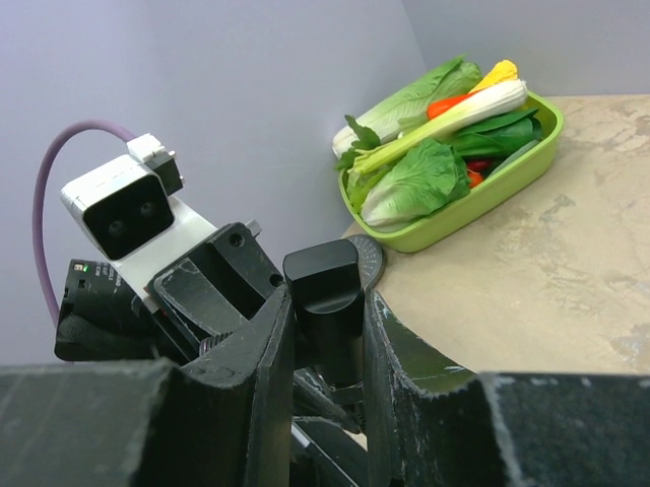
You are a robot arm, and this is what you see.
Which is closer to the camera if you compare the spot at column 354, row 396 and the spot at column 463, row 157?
the spot at column 354, row 396
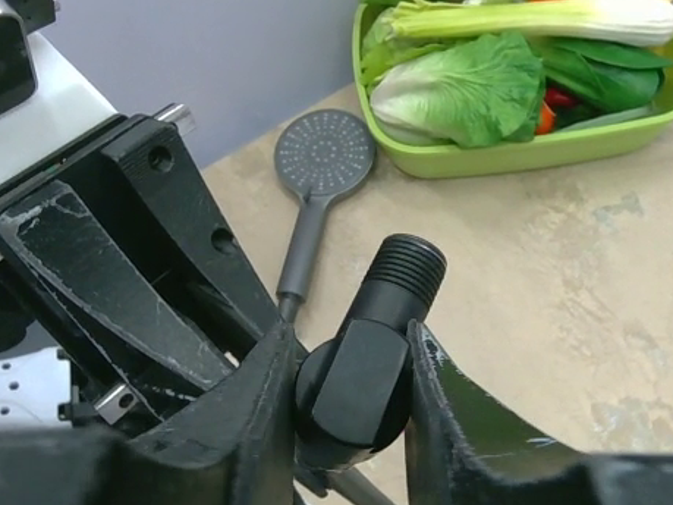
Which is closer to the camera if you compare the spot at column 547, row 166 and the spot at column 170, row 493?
the spot at column 170, row 493
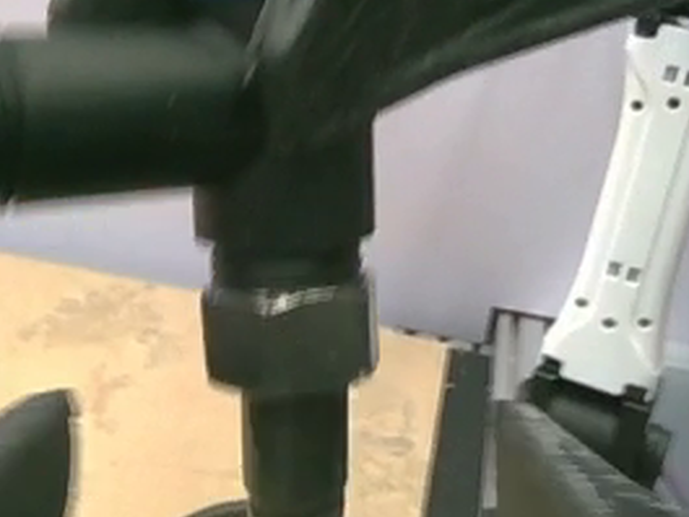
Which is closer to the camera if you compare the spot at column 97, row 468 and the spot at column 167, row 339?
the spot at column 97, row 468
